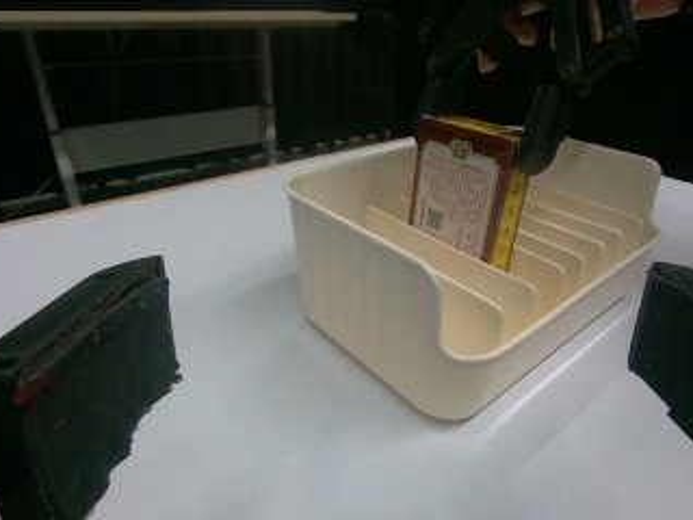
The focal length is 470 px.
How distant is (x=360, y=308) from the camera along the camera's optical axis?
0.24 m

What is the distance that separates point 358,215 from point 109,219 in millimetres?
250

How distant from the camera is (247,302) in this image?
1.050ft

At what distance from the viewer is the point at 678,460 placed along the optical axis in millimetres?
215

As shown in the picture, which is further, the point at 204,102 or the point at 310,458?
the point at 204,102

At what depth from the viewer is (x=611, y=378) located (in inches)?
10.32

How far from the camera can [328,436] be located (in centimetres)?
22.6

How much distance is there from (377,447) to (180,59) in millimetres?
1843

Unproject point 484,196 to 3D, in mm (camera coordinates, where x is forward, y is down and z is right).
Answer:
(240, -33, 71)

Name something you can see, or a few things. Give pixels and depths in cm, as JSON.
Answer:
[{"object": "box", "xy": [466, 187], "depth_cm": 24.6}]

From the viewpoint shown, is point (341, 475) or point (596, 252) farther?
point (596, 252)

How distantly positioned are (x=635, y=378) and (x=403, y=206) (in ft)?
0.57

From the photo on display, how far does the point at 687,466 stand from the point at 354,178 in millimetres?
228

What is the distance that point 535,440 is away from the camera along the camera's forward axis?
0.737 feet

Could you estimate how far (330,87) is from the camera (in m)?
2.09

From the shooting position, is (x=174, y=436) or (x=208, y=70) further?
(x=208, y=70)

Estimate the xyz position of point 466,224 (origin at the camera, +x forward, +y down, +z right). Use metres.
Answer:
(0.251, -0.019, 0.065)

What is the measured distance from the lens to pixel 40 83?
137.8 centimetres
